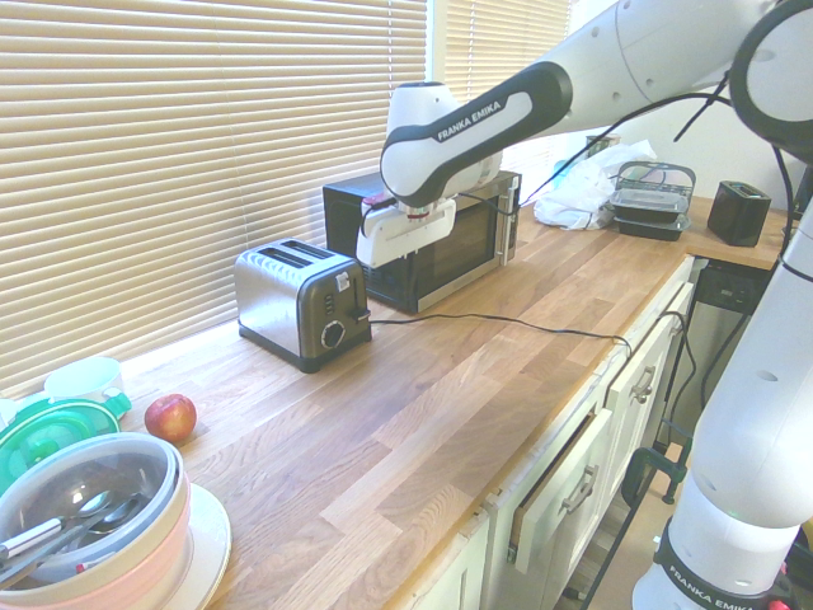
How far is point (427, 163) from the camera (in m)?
0.594
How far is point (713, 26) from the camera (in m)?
0.417
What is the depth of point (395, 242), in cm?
78.7
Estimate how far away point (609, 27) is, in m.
0.474
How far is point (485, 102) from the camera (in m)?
0.532
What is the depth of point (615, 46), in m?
0.469
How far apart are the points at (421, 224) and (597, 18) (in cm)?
39.4
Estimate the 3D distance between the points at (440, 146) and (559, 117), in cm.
13.4
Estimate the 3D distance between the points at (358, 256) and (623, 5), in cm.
45.5
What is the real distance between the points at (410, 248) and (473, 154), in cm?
28.1
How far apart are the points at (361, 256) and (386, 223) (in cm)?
6.4
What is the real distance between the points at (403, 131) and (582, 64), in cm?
21.3
